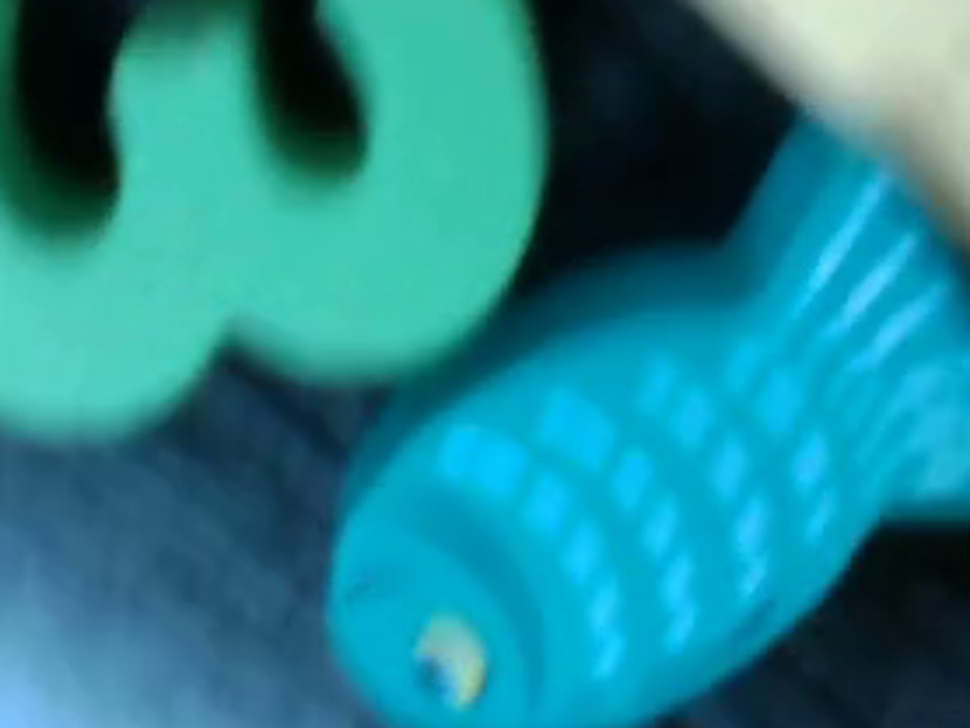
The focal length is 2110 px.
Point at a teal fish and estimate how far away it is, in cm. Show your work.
Pixel: (639, 481)
Endpoints: (549, 288), (760, 652)
Apparent size = sqrt((760 - 549)^2 + (652 - 288)^2) = 421 px
Physical size ≈ 2.2 cm
Depth = focal length * physical size / apparent size = 2110 * 2.2 / 421 = 11.0 cm
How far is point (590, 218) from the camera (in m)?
0.114
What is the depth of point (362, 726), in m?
0.130
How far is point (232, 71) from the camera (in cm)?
10.2
